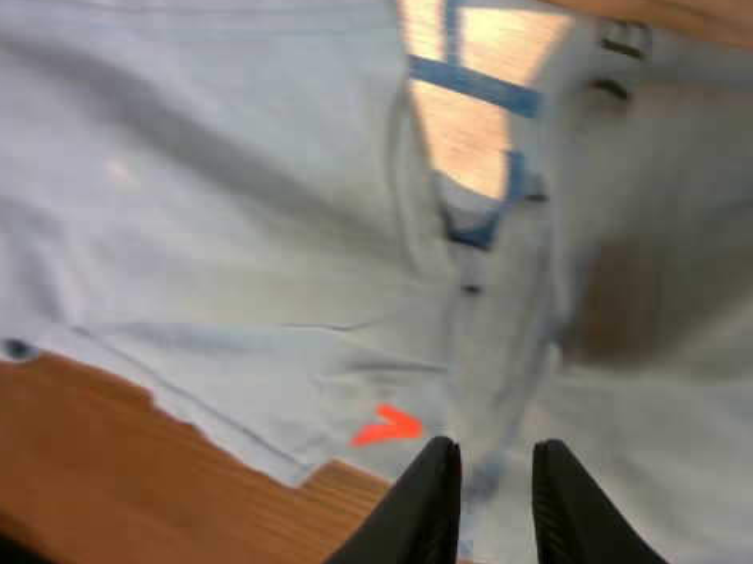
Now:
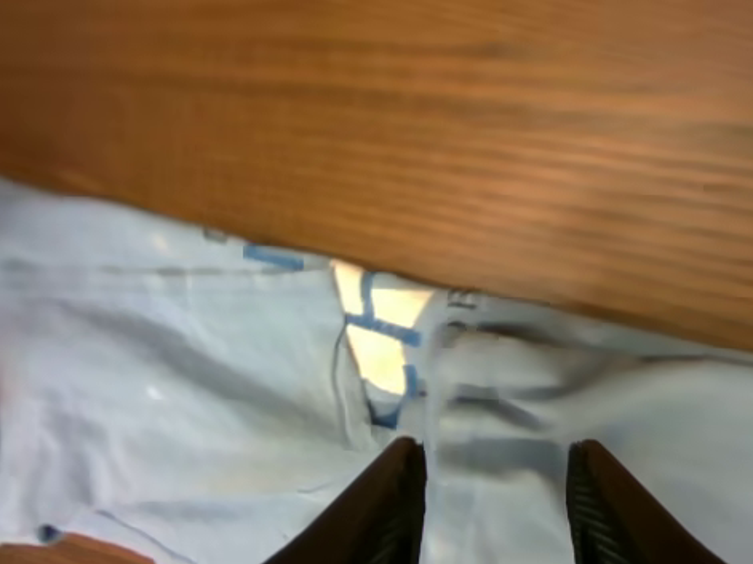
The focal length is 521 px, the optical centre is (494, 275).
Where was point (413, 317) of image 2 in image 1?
[530, 65]
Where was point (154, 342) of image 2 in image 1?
[111, 93]
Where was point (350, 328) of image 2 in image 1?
[419, 84]
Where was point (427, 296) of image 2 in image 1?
[559, 29]
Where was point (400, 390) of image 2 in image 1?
[497, 191]
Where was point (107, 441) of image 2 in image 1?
[66, 239]
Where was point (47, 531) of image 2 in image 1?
[15, 346]
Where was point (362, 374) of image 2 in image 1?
[435, 163]
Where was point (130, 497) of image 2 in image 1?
[105, 315]
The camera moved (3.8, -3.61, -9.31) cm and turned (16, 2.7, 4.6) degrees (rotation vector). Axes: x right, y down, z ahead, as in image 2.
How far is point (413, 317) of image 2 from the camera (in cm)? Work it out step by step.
Match in image 1: (530, 65)
Lens distortion: small
Without the rotation = (530, 65) rotated by (-16, -2.7, -4.6) degrees = (493, 220)
Disparity in y = 220 - 317 = -97 px
Pixels from centre = 220 - 275 = -55 px
Depth = (focal length · move down - pixels from centre · move ahead) / disparity = (521 · (-3.61) - (-55) · (-9.31)) / (-97) = (-1880.81 - 512.05) / (-97) = -2392.86 / (-97) = 24.7 cm
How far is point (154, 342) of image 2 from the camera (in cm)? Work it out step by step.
Match in image 1: (111, 93)
Lens distortion: small
Without the rotation = (111, 93) rotated by (-16, -2.7, -4.6) degrees = (84, 273)
Disparity in x = 84 - 154 = -70 px
Pixels from centre = 84 - 494 = -410 px
Depth = (focal length · move right - pixels from centre · move ahead) / disparity = (521 · 3.8 - (-410) · (-9.31)) / (-70) = (1979.8 - 3817.1) / (-70) = -1837.3 / (-70) = 26.2 cm
